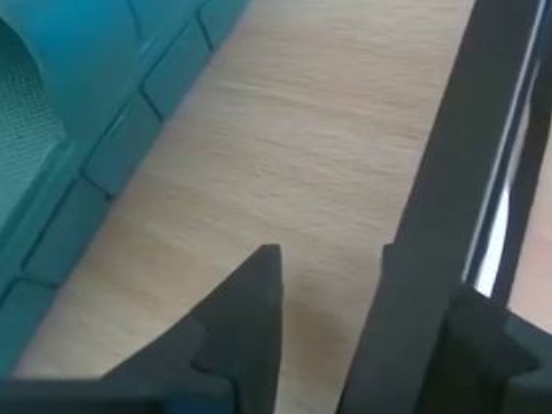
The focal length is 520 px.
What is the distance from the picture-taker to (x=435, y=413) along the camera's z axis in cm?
7.6

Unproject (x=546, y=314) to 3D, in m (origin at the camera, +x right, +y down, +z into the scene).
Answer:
(0.110, 0.044, 0.212)

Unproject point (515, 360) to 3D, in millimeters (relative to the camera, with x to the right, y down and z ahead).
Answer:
(28, 18, 60)

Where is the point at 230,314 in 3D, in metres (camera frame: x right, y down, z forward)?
(-0.006, 0.015, 0.074)

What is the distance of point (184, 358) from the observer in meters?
0.063

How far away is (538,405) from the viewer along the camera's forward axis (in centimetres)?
4.9

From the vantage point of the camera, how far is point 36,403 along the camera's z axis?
0.119ft

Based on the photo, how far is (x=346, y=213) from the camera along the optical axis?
0.119 metres

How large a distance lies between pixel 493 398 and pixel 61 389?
0.045 meters

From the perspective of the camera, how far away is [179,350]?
6.5 cm

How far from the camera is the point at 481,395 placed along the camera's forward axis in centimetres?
6.1

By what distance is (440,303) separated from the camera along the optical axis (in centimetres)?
7.8

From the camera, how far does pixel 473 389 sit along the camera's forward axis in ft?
0.207
